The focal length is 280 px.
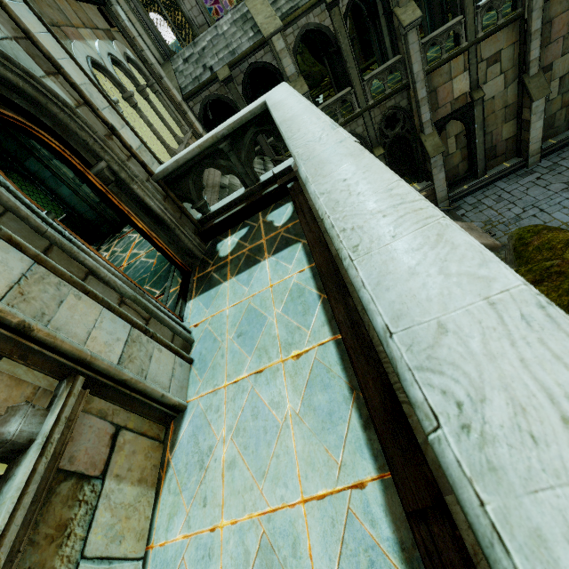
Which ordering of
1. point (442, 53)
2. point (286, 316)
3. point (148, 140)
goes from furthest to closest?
point (442, 53), point (148, 140), point (286, 316)

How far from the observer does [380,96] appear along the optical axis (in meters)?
16.2

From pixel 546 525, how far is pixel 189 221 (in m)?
5.00

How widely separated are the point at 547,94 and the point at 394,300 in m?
23.6

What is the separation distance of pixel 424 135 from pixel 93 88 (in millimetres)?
18713

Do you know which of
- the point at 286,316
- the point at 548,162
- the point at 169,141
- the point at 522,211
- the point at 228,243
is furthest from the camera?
the point at 548,162

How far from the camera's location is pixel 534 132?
57.8 feet

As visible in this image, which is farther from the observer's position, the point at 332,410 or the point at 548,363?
the point at 332,410

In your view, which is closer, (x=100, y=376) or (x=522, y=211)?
(x=100, y=376)

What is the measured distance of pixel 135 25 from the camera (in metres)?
15.0

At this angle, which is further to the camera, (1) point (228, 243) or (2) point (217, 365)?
(1) point (228, 243)

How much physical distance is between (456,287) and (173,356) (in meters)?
2.76

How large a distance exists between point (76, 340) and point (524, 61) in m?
23.8

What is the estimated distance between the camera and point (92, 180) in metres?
3.40

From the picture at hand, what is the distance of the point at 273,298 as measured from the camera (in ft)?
10.2

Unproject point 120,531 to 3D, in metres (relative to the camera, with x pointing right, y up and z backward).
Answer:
(-1.10, -1.65, -1.90)

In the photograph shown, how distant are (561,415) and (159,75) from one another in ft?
29.8

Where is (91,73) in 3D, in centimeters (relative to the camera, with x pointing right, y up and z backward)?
(-292, 318, -429)

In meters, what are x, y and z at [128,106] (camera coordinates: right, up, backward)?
(-2.87, 3.27, -5.23)

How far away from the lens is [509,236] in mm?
6742

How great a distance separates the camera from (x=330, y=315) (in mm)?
2578

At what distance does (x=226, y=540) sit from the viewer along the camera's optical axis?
5.94 ft

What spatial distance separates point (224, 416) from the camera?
2.43 m
